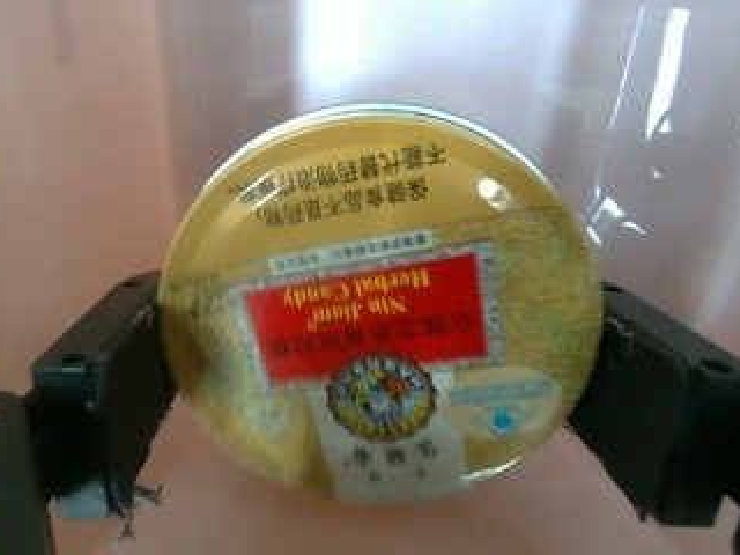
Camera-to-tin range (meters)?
0.076 m.
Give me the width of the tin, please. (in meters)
0.068 m.
